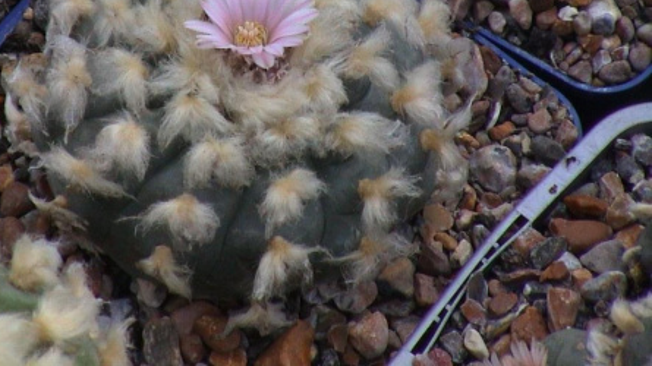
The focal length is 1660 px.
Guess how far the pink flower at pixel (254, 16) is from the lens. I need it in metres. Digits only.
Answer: 0.292
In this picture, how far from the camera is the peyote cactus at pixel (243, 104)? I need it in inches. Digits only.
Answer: 11.1
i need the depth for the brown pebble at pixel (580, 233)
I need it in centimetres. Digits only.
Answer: 33.4
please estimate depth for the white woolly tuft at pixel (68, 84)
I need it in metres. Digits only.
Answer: 0.291
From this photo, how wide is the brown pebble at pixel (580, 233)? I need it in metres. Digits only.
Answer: 0.007
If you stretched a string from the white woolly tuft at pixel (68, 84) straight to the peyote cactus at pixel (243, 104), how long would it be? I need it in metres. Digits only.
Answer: 0.032
